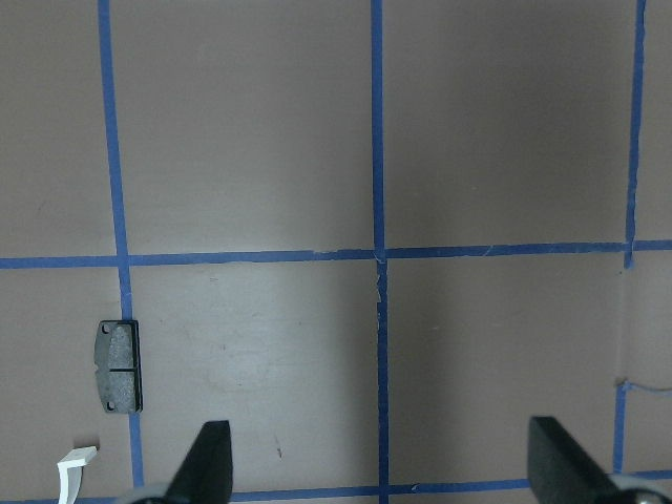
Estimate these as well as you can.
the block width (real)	0.043 metres
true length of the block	0.090 metres
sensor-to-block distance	0.455 metres
